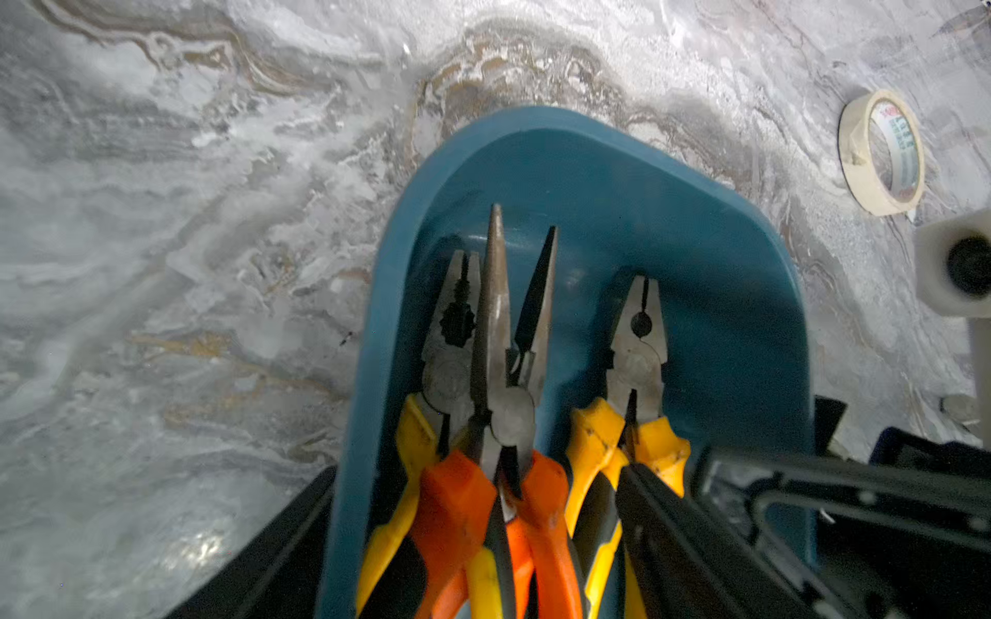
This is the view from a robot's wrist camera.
the tape roll at (882, 108) lateral offset	Right by 333 mm
the tape roll at (882, 108) depth estimate	291 mm
